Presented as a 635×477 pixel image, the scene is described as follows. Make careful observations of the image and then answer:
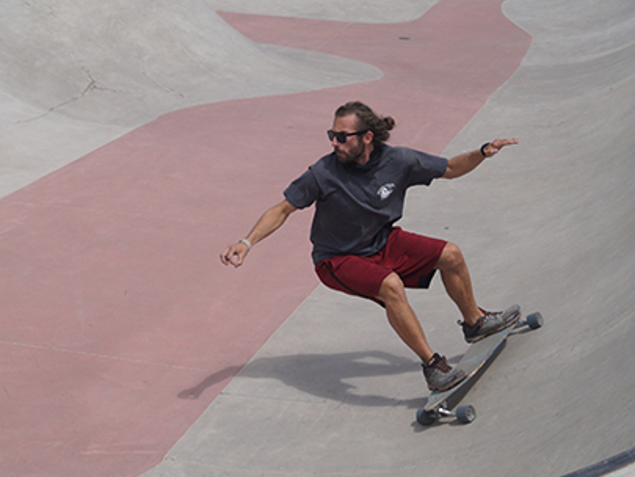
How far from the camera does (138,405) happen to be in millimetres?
5566

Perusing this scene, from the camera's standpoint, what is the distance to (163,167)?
31.3 ft

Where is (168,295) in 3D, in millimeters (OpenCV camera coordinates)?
(-1019, 392, 6904)

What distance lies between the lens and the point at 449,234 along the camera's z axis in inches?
315

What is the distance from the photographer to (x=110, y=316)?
21.6ft

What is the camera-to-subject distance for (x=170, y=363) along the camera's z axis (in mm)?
6039

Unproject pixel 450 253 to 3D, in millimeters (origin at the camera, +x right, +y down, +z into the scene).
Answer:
(622, 72, 4868)

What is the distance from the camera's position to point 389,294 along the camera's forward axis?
4644 millimetres

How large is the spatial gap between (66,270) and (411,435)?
3.28m

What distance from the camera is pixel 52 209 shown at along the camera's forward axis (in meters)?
8.44

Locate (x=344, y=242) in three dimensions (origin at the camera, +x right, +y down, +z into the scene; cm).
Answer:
(12, 2, 479)

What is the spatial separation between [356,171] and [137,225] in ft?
12.4

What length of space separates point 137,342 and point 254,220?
226 centimetres

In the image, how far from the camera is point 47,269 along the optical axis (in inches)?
286

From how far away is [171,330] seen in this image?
21.1ft
